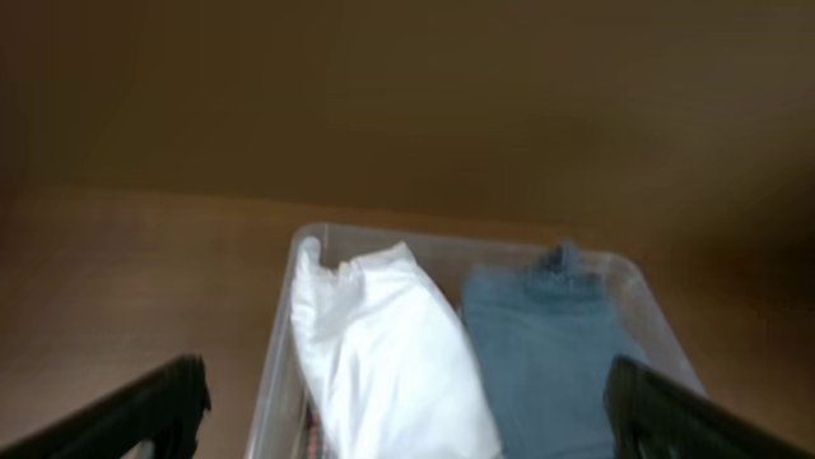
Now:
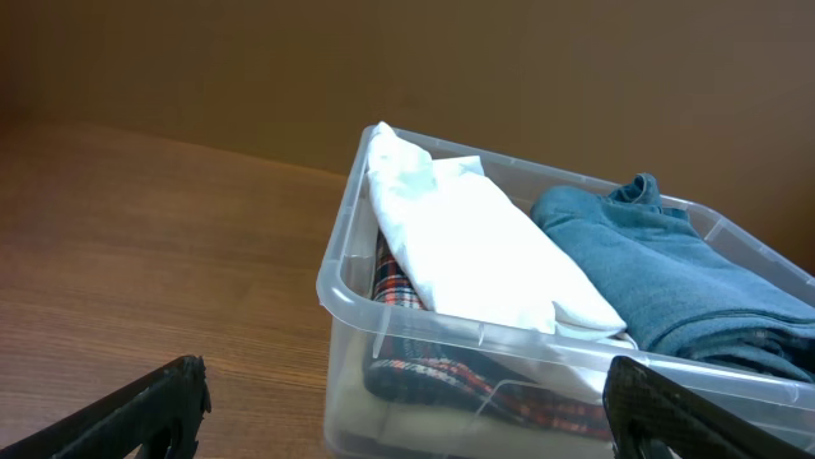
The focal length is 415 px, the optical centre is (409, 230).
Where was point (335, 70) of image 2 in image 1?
[274, 122]
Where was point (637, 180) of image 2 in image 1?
[558, 247]
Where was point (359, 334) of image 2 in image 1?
out of view
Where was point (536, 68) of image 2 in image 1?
[478, 103]
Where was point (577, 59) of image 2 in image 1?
[520, 91]
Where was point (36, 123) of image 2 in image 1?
out of view
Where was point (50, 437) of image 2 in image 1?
on the gripper
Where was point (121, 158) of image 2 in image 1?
[88, 233]
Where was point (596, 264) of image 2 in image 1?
[494, 373]
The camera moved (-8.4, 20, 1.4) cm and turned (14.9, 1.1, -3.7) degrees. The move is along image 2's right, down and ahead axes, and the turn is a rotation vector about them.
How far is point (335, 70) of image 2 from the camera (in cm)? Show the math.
Same point in image 1: (274, 122)
Lens distortion: small
With the camera's turn undone = (274, 122) rotated by (-14.9, -1.1, 3.7) degrees = (274, 223)
Parallax in y = 223 - 70 = 153 px
Pixels from centre = 223 - 230 = -7 px
Depth = (focal length · move down - pixels from centre · move ahead) / parallax = (415 · 20 - (-7) · 1.4) / 153 = (8300 - (-9.8)) / 153 = 8309.8 / 153 = 54.3 cm
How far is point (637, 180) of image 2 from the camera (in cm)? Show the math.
Same point in image 1: (558, 247)
Lens distortion: small
With the camera's turn undone = (558, 247) rotated by (-14.9, -1.1, 3.7) degrees = (551, 368)
Parallax in y = 368 - 180 = 188 px
Pixels from centre = 368 - 230 = 138 px
Depth = (focal length · move down - pixels from centre · move ahead) / parallax = (415 · 20 - 138 · 1.4) / 188 = (8300 - 193.2) / 188 = 8106.8 / 188 = 43.1 cm
